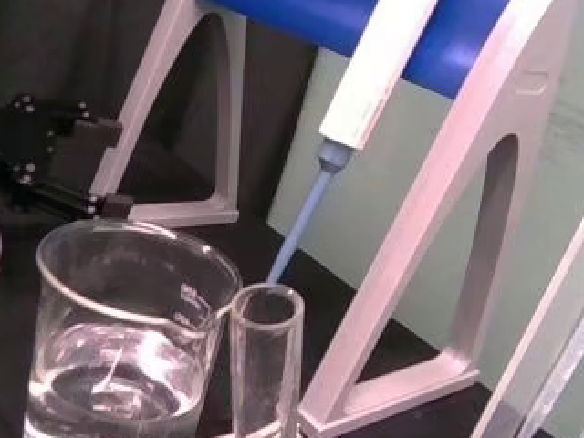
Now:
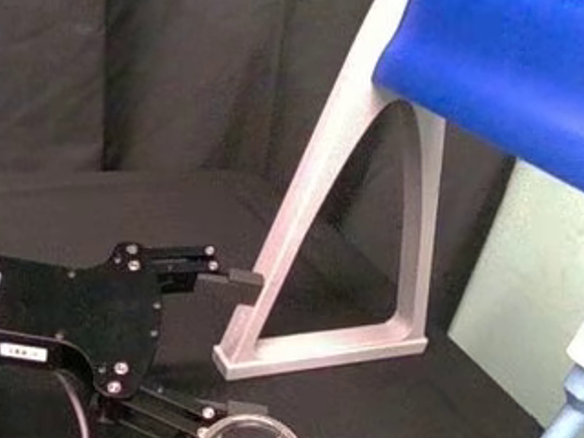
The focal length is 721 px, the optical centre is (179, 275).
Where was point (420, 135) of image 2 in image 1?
[228, 43]
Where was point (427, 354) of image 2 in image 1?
[240, 224]
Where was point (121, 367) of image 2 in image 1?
[30, 167]
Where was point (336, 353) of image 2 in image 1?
[169, 217]
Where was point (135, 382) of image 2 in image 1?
[40, 178]
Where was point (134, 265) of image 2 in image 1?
[29, 108]
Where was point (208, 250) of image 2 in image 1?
[81, 105]
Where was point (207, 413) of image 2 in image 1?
[92, 198]
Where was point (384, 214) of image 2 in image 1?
[201, 150]
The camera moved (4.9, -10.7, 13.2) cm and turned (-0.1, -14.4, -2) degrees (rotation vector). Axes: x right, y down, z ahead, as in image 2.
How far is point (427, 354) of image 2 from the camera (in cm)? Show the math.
In image 1: (240, 224)
Lens distortion: small
With the camera's turn undone = (240, 224) rotated by (0.1, 14.4, 2) degrees = (432, 225)
Disparity in y = 225 − 354 = -129 px
Pixels from centre = 225 − 275 = -50 px
Depth = (focal length × move down − pixels from centre × move ahead) / disparity = (721 × (-10.7) − (-50) × 13.2) / (-129) = (-7714.7 − (-660)) / (-129) = -7054.7 / (-129) = 54.7 cm
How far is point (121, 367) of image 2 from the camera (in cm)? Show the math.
In image 1: (30, 167)
Lens distortion: small
With the camera's turn undone = (30, 167) rotated by (0.1, 14.4, 2) degrees = (217, 166)
Disparity in y = 166 − 367 = -201 px
Pixels from centre = 166 − 275 = -109 px
Depth = (focal length × move down − pixels from centre × move ahead) / disparity = (721 × (-10.7) − (-109) × 13.2) / (-201) = (-7714.7 − (-1438.8)) / (-201) = -6275.9 / (-201) = 31.2 cm
